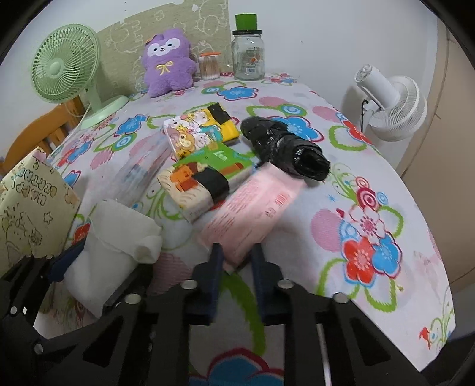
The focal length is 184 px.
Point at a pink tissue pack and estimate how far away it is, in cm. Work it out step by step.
Position in the image: (252, 208)
Edges: (231, 194), (272, 228)
Size in pixels = sqrt((272 - 231)^2 + (228 - 194)^2) = 53 px
Physical size ≈ 4.0 cm
Distance = focal length * physical size / size in pixels = 184 * 4.0 / 53 = 13.9 cm
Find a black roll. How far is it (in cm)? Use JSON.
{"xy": [285, 148], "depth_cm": 15.2}
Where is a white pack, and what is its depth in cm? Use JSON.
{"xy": [116, 247], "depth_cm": 10.0}
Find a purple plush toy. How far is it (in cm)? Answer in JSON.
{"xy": [168, 61], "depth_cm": 32.3}
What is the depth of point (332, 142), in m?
0.205
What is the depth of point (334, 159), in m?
0.184
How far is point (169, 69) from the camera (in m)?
0.334
